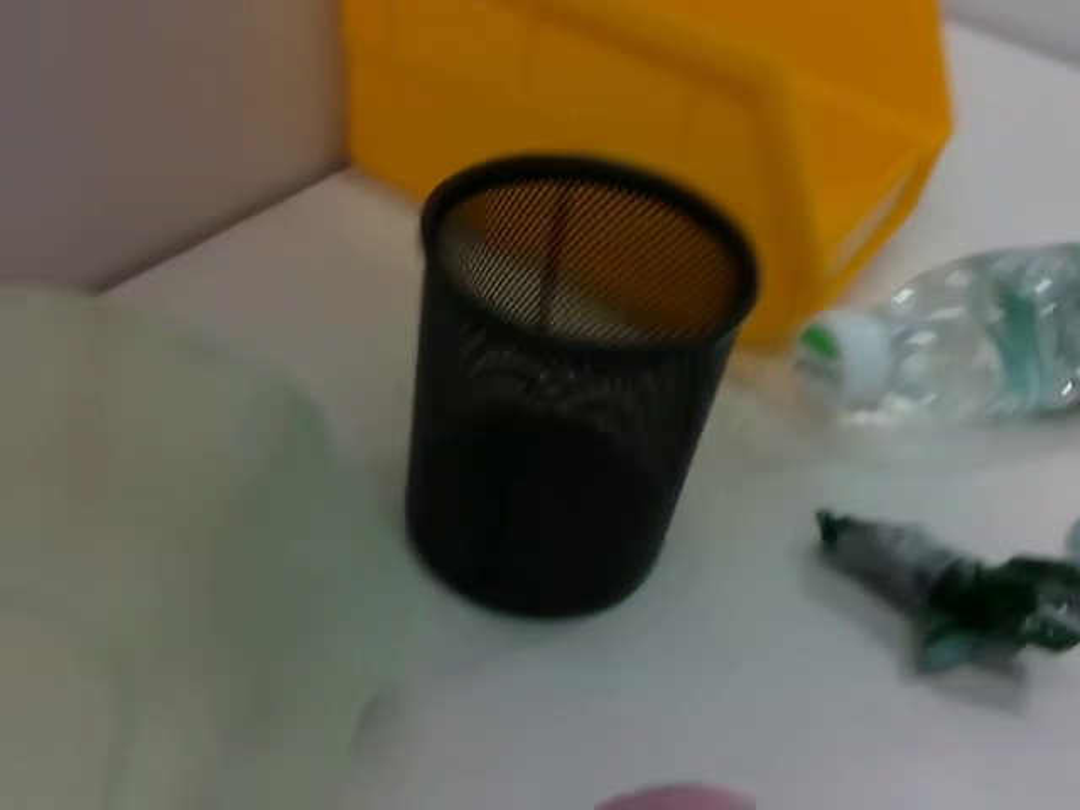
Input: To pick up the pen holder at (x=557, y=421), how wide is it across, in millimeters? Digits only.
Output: 73
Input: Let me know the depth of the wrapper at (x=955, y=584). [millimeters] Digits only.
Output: 290
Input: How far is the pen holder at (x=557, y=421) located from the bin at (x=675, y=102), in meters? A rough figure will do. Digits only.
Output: 0.15
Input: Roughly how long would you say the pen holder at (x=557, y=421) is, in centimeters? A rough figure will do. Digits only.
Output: 13
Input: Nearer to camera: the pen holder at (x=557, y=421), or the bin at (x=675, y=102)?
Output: pen holder
